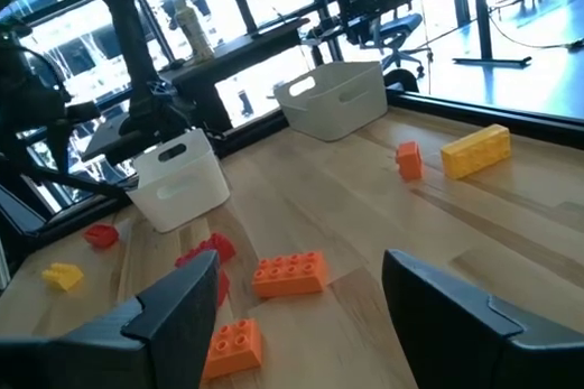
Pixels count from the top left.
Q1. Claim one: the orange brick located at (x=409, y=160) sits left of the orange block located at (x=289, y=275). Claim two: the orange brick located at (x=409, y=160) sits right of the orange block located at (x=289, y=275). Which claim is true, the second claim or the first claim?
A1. the second claim

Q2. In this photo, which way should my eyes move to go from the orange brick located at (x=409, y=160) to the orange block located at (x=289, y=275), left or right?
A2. left

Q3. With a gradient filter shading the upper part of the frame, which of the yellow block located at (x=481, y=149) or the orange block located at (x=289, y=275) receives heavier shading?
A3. the yellow block

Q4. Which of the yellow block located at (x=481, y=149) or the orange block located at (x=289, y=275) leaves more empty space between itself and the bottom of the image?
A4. the yellow block

